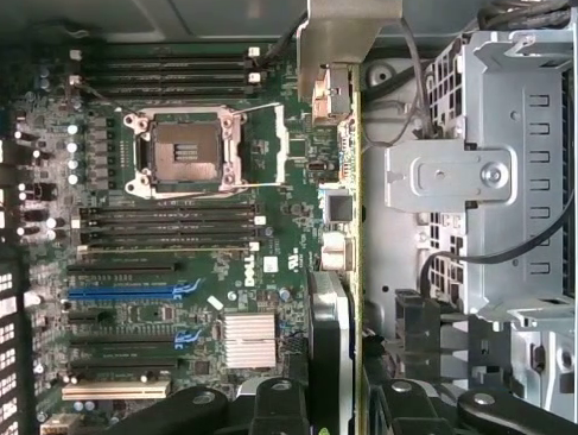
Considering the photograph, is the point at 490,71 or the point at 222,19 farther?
the point at 222,19

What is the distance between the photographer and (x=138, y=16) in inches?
13.54

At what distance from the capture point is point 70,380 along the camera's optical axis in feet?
1.301

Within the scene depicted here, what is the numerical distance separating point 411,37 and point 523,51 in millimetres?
71

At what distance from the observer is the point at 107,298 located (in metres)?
0.399

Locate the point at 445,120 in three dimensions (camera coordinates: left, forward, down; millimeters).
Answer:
(-120, 353, -74)

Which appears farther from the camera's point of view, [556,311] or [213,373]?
[213,373]

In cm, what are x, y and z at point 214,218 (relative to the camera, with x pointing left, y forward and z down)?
(6.2, 39.2, 0.0)

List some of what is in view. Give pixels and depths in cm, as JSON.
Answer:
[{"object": "metal drive cage", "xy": [522, 197], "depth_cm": 31.0}, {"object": "gpu", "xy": [330, 340], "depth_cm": 13.1}]

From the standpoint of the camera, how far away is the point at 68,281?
0.400 metres

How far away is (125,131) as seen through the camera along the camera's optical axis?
39.4 cm

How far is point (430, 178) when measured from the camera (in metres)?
0.312

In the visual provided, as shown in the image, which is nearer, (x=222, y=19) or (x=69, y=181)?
(x=222, y=19)

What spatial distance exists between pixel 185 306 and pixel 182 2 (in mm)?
235

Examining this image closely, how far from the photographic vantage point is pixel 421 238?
1.328 feet

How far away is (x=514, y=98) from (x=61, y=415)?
43.1 cm

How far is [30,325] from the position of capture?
1.317 feet

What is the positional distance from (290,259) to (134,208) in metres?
0.137
